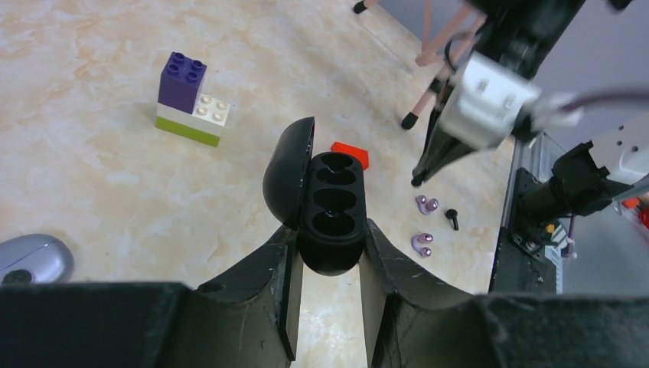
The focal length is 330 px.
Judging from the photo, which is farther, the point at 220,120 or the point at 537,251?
the point at 537,251

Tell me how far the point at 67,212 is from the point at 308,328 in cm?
23.0

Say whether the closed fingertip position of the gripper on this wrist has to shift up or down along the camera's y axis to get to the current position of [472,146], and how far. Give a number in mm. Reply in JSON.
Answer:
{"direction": "up", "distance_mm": 53}

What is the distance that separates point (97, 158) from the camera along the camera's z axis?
0.980 ft

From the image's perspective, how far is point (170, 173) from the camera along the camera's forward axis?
324 millimetres

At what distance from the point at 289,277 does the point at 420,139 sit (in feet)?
1.607

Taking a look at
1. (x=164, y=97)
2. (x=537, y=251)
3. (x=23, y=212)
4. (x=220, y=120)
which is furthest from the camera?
(x=537, y=251)

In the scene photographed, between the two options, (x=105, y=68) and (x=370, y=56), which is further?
(x=370, y=56)

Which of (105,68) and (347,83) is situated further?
(347,83)

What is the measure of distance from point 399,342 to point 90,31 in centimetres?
45.2

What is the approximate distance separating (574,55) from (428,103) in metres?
0.353

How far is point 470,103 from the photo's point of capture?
217 millimetres

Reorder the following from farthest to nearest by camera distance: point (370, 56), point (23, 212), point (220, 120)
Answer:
1. point (370, 56)
2. point (220, 120)
3. point (23, 212)

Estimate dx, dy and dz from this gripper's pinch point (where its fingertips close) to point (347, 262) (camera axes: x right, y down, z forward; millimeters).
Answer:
(6, 7, -37)

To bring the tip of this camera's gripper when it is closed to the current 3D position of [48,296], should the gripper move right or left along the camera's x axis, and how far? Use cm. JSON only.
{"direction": "left", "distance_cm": 2.9}

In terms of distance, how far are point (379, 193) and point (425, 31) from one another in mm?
353

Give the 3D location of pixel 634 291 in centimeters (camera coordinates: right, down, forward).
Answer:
(57.0, 20.1, 61.3)

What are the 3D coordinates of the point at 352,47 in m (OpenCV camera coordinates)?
(0.040, -0.242, 0.588)

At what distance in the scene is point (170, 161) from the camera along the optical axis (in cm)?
33.0

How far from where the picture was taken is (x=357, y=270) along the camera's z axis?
0.368 m

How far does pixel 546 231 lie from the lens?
55.4cm

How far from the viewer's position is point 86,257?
25.9cm

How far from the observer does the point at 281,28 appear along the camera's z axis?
0.518 meters

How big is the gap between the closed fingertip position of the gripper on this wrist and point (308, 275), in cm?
20.4

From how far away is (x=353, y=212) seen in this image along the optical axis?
0.117 metres

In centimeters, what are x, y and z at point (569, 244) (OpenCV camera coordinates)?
(42.8, 10.8, 58.3)

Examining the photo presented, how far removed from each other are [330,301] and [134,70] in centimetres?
32.7
